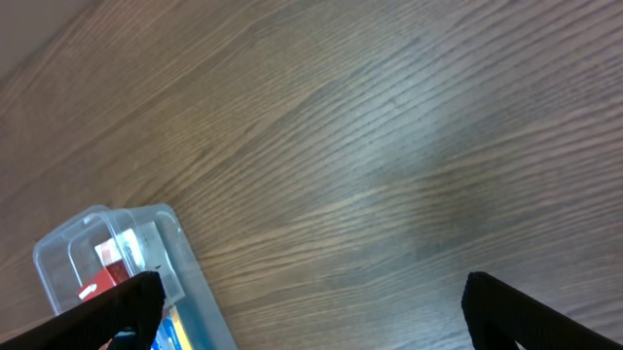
The camera sees the surface at (130, 256) at a depth of 335 mm.
The surface at (355, 166) lies at roughly 334 mm from the camera.
The depth of the surface at (332, 24) is 330 mm.
From the camera's viewpoint, the closer of the surface at (601, 163) and the surface at (54, 78) is the surface at (601, 163).
The surface at (54, 78) and the surface at (293, 281) are 462 mm apart.
